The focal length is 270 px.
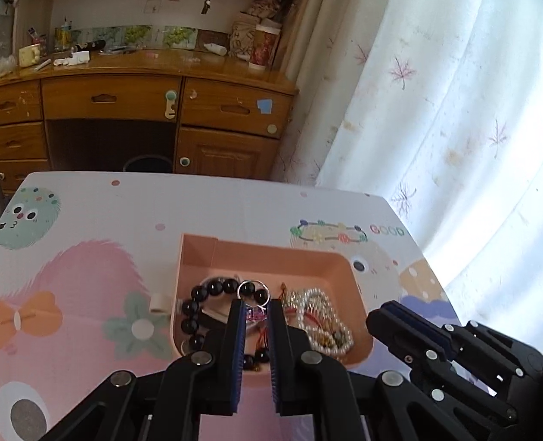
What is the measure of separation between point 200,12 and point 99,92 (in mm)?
656

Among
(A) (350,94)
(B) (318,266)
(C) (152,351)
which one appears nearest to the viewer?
(C) (152,351)

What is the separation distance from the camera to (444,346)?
0.118 m

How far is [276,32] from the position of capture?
781mm

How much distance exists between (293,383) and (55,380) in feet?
0.719

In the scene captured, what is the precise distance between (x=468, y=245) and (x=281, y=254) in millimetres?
302

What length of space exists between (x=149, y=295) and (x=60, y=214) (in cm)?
17.6

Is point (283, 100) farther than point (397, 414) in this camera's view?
Yes

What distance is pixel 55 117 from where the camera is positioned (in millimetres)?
609

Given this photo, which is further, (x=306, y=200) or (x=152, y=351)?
(x=306, y=200)

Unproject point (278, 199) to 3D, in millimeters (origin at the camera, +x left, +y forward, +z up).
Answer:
(-11, 409, 33)

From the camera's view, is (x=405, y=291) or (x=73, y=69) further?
(x=73, y=69)

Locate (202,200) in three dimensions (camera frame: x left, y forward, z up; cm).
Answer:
(9.5, 35.7, 2.8)

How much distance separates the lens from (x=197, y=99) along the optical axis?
713 millimetres

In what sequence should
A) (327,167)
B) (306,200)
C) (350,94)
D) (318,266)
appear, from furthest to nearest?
(327,167), (350,94), (306,200), (318,266)

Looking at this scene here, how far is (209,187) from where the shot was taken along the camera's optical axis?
382 mm

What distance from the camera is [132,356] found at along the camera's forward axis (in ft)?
0.602

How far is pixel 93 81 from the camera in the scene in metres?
0.580

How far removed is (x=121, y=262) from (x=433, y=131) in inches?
20.18

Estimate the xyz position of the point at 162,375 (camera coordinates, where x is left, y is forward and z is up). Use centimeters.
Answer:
(3.5, 6.9, -5.0)

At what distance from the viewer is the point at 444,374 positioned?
92mm

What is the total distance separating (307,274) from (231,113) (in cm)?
63.2

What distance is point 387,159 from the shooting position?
0.515 metres
